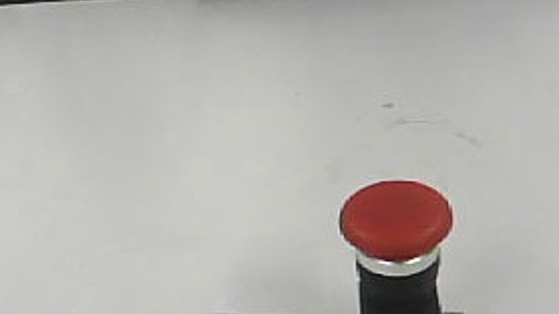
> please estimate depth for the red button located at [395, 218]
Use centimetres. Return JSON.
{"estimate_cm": 32.7}
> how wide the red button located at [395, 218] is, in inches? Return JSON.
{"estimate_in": 1.4}
